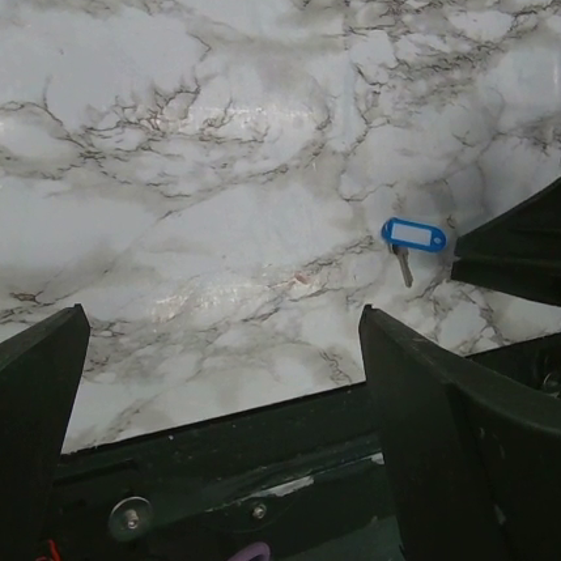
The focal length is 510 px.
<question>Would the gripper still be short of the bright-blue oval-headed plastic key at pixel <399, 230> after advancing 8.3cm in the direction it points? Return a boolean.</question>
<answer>true</answer>
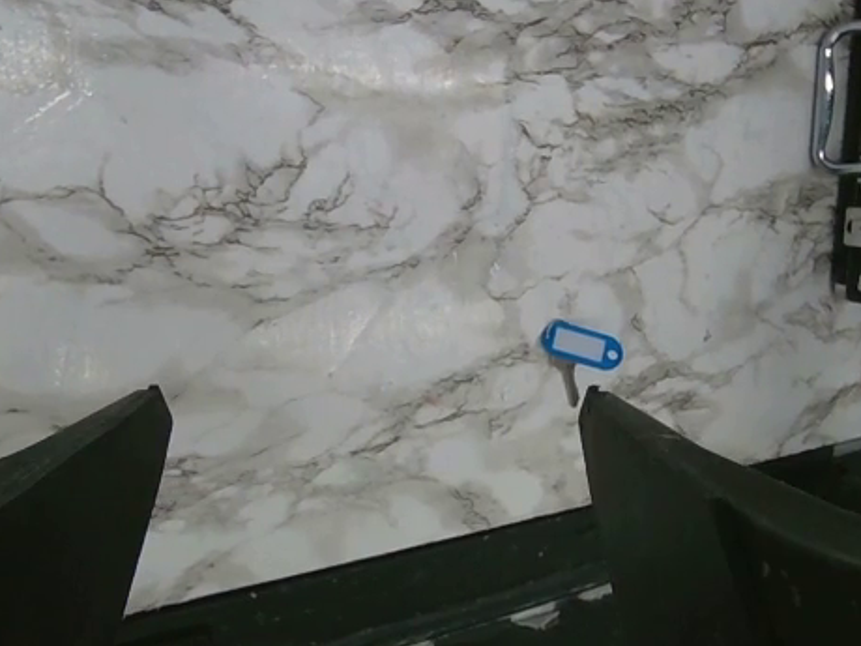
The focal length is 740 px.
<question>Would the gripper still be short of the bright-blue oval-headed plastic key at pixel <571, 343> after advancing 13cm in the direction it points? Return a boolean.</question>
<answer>true</answer>
